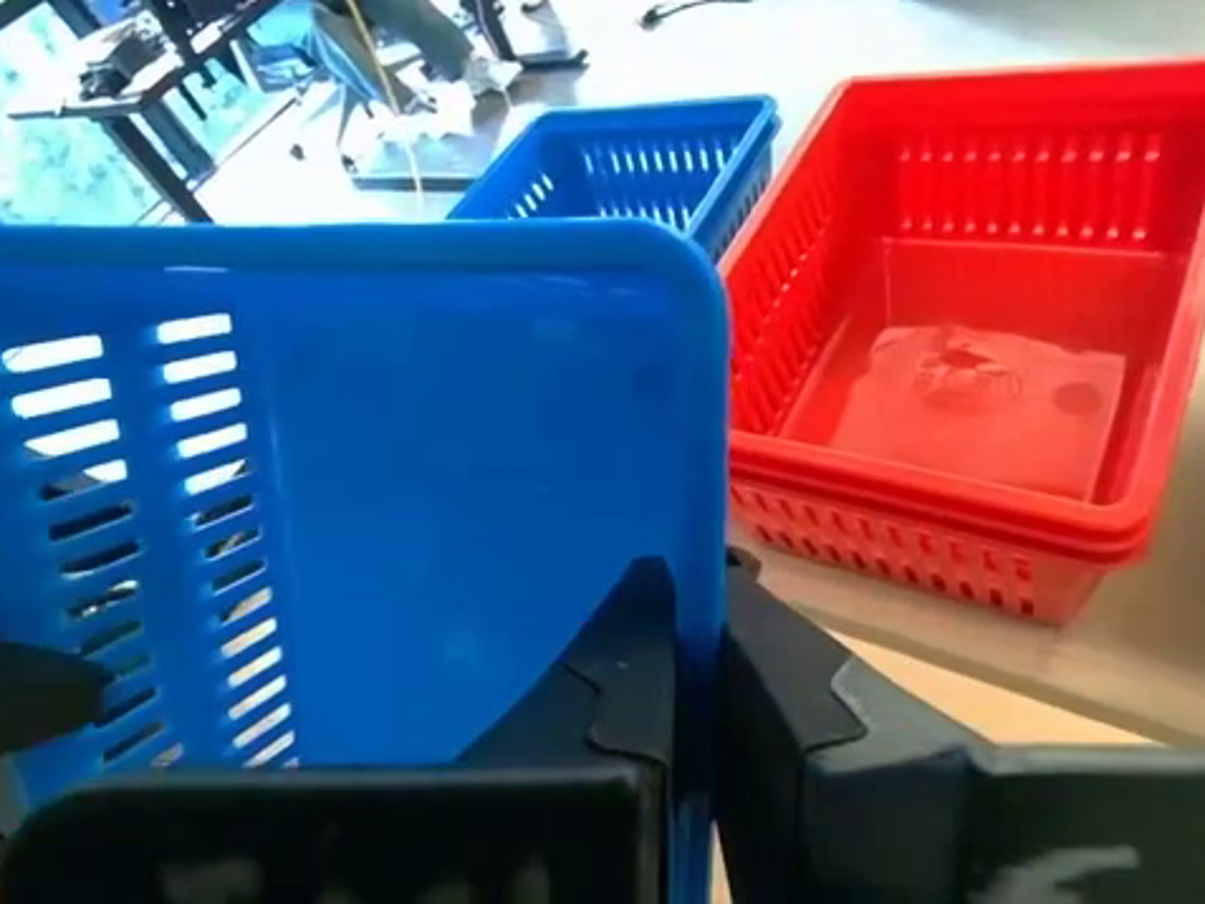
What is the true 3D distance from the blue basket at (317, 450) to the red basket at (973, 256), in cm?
It comes to 23.1 centimetres.
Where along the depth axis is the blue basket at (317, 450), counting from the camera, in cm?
It's roughly 14.9 centimetres from the lens.
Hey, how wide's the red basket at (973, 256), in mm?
Close to 116 millimetres.
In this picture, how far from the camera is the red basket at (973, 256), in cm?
Estimated at 27.9 centimetres.
